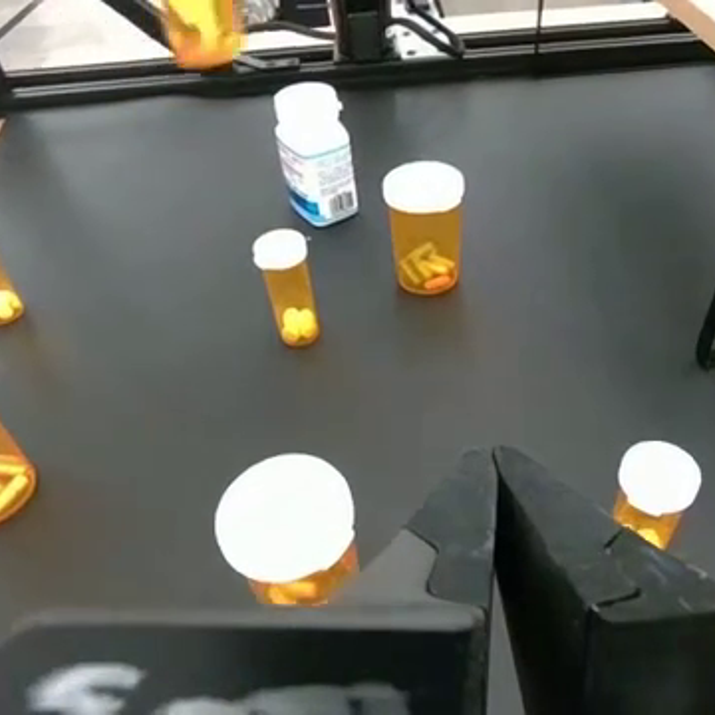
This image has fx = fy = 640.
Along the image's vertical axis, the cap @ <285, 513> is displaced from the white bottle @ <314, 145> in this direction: down.
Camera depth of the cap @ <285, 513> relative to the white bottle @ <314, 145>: closer.
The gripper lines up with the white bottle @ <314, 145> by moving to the left.
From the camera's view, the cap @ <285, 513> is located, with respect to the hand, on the left.
